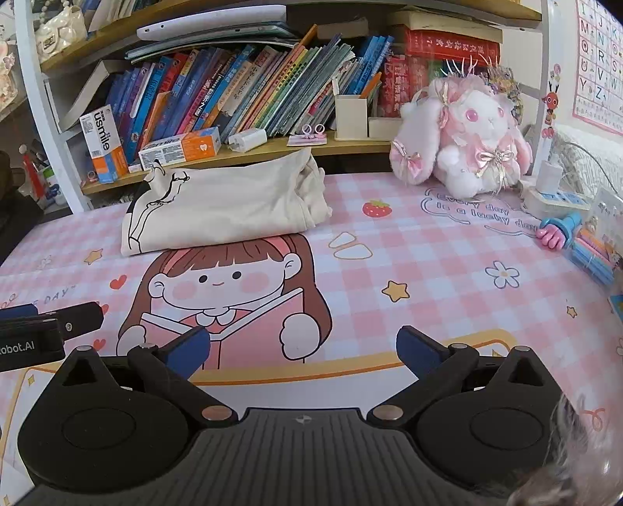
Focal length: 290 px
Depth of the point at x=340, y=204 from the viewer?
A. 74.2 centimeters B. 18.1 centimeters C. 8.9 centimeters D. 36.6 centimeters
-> D
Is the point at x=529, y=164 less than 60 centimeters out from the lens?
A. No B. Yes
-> B
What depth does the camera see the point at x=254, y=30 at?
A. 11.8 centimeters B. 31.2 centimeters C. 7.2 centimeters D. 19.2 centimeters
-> B
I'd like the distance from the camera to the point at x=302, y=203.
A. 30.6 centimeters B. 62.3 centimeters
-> A
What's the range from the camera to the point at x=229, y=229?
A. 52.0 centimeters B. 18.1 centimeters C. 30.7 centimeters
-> C
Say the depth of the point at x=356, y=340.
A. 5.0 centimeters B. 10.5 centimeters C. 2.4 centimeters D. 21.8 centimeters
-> D
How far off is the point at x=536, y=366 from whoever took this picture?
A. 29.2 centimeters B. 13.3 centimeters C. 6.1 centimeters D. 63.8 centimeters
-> C
